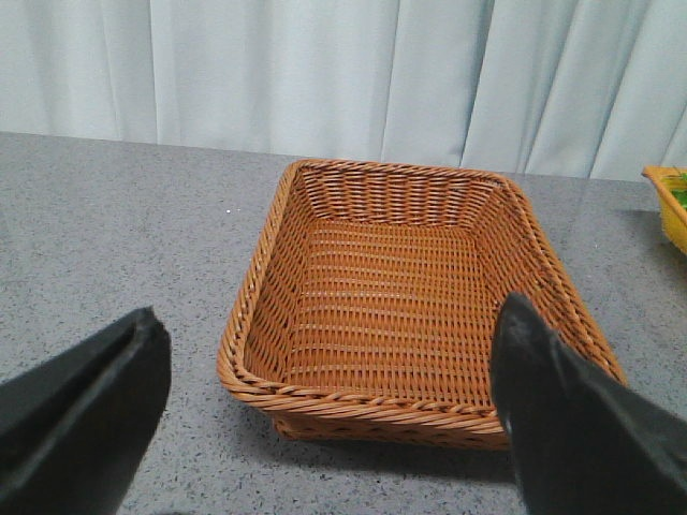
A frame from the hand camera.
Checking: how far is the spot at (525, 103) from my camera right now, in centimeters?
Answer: Roughly 70.1 cm
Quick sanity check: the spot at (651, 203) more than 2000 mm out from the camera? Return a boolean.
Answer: False
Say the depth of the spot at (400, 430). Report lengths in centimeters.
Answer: Roughly 30.2 cm
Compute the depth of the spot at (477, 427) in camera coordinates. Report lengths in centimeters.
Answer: Roughly 27.8 cm
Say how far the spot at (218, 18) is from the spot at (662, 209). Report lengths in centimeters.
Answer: Roughly 55.7 cm
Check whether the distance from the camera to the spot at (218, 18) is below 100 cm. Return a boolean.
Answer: True
